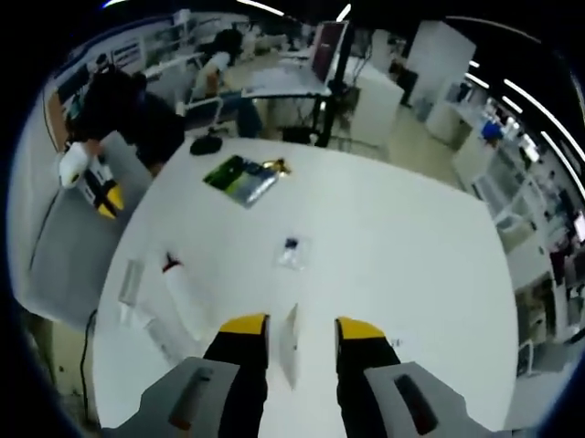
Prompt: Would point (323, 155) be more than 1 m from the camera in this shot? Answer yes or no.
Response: no

